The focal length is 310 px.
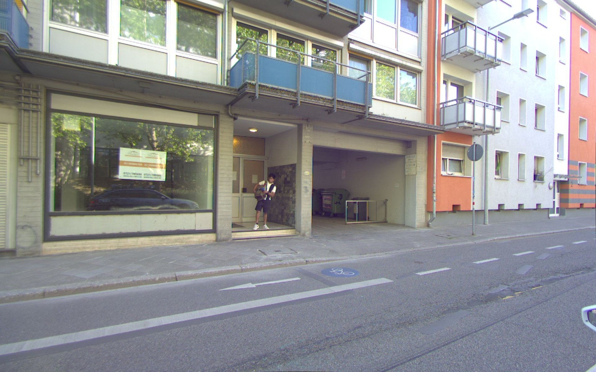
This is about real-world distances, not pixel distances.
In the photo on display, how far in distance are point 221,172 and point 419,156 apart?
802 cm

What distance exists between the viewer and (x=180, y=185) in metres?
12.8

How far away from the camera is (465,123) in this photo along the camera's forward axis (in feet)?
38.5

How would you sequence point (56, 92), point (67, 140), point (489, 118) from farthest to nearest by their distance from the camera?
1. point (489, 118)
2. point (67, 140)
3. point (56, 92)

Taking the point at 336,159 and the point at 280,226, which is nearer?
the point at 280,226

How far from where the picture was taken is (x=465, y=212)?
45.6 ft

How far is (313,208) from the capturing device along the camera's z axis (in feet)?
54.7

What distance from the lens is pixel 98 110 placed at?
6.90 metres

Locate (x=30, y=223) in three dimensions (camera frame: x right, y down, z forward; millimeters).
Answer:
(-5500, 688, 6233)

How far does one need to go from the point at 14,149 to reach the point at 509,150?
18.8 meters

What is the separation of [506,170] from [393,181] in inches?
264

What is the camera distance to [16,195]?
6.12 metres

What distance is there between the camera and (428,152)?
12286 millimetres

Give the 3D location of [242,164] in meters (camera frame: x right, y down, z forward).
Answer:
(-2.10, -0.83, 11.09)

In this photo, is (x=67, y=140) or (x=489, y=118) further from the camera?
(x=489, y=118)

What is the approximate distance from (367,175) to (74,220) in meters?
11.5

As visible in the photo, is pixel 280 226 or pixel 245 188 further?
pixel 245 188

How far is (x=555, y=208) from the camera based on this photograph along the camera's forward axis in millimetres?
19115

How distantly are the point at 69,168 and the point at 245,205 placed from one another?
20.6 feet

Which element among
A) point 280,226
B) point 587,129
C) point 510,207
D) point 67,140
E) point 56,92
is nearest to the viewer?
point 56,92

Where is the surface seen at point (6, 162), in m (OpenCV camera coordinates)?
(-5.87, -0.49, 6.11)

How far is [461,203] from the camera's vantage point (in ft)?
44.1

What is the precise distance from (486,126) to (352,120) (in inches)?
251
